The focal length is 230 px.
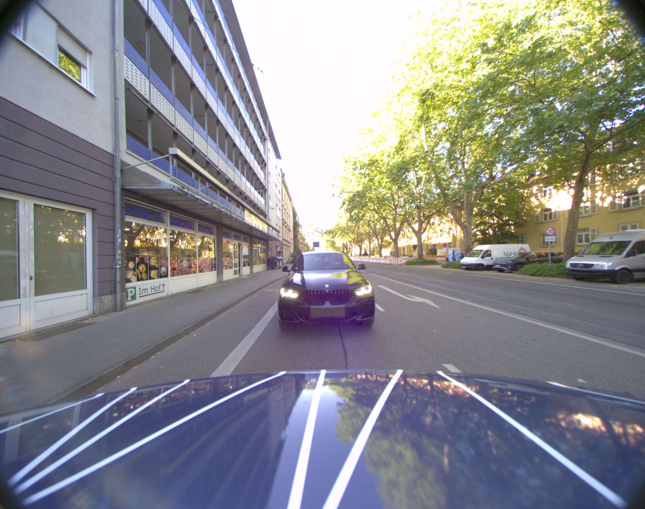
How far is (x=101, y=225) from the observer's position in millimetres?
5322

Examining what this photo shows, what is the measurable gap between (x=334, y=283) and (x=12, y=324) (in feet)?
18.2

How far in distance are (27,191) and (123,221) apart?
7.11ft

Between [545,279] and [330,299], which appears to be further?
[545,279]

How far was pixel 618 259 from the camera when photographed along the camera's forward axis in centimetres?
1079

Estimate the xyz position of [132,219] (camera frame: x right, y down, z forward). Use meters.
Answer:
(-6.32, -1.23, 7.48)

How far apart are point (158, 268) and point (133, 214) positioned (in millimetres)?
2077

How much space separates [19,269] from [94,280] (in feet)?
4.11

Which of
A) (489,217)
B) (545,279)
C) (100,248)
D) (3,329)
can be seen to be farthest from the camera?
(489,217)

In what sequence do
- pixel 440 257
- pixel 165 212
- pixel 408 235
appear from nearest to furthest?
pixel 165 212 < pixel 440 257 < pixel 408 235

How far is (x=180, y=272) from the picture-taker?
8688 mm

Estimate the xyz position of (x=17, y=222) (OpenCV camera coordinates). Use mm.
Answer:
(-5271, -596, 3902)

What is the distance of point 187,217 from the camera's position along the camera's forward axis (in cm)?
887

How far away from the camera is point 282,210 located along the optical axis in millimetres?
36484

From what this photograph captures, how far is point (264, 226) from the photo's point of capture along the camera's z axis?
17.0 m

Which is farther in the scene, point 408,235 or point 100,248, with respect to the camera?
point 408,235

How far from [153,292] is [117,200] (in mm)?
2924

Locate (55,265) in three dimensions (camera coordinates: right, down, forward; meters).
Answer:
(-5.34, 0.17, 4.50)

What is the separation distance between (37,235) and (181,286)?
15.6 feet

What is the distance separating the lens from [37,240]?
422cm

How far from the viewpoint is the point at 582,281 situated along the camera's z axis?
12503 mm

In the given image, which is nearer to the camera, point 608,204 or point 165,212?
point 165,212

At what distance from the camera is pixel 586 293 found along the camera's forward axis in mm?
8604
